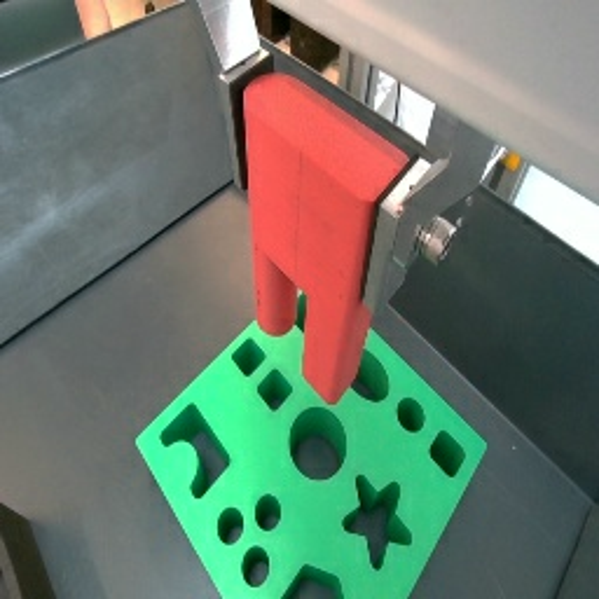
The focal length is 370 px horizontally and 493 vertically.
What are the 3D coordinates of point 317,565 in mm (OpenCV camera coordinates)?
(19, 157, 285)

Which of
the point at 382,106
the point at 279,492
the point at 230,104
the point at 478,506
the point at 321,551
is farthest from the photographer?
the point at 382,106

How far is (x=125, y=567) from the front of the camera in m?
0.33

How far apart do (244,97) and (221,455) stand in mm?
295

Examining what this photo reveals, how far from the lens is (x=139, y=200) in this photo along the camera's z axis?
0.51m

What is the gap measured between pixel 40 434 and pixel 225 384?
207 mm

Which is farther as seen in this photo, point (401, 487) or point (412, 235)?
point (401, 487)

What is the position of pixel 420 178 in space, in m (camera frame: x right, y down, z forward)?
(0.037, -0.026, 0.106)

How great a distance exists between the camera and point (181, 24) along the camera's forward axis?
1.782 ft

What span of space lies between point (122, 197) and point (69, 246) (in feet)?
0.28

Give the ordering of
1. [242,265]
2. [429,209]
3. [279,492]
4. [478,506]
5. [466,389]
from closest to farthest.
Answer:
1. [429,209]
2. [279,492]
3. [478,506]
4. [466,389]
5. [242,265]

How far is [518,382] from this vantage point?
37.8 centimetres

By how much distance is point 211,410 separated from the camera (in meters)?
0.35

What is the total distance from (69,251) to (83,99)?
0.506 ft

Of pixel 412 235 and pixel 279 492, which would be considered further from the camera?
pixel 279 492

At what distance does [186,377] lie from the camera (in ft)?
1.37

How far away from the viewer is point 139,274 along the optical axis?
0.49 metres

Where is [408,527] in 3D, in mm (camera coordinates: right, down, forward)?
(95, 141, 299)

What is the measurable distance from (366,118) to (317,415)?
250mm

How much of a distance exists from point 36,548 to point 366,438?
30.8cm

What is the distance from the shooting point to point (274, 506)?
0.32m

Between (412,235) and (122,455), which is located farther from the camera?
(122,455)

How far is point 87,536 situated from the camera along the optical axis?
1.105ft
